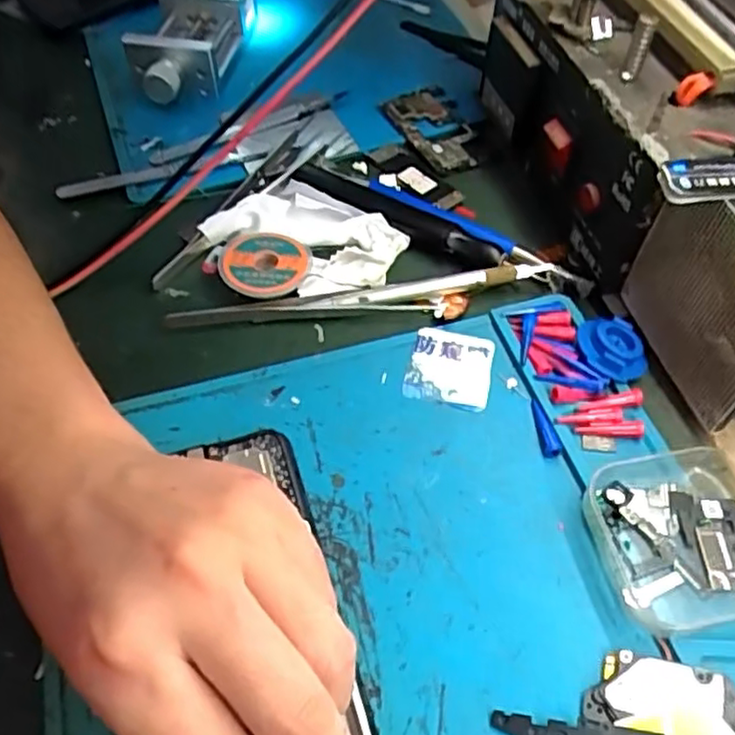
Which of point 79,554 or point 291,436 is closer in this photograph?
point 79,554

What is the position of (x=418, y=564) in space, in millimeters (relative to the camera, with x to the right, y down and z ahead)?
(19, 74, 256)

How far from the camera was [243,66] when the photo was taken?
45.3 centimetres

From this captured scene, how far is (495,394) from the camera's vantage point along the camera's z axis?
30.5 cm

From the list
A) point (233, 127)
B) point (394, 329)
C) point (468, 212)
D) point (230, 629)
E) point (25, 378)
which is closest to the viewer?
point (230, 629)

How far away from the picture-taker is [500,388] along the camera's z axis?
306 millimetres

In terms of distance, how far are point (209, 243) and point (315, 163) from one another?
0.260 feet

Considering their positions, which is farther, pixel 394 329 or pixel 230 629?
pixel 394 329

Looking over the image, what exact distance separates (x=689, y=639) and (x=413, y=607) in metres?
0.095

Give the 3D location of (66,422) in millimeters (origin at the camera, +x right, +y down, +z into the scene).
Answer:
(-104, 19, 235)

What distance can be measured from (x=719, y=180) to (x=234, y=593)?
21.5cm

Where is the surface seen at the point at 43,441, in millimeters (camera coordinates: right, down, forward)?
(-109, 25, 229)

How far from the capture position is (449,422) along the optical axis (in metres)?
0.294

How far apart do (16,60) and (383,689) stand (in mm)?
463

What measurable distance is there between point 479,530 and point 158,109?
31.8 cm

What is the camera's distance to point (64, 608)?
0.592ft

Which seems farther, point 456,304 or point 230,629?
point 456,304

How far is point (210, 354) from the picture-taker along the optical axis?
0.320 m

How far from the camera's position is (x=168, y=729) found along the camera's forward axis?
0.168 metres

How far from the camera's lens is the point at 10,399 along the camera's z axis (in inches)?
9.27

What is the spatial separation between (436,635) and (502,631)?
2.3 centimetres

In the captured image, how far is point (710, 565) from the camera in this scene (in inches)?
9.80

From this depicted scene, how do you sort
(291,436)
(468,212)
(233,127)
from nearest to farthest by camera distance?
1. (291,436)
2. (468,212)
3. (233,127)
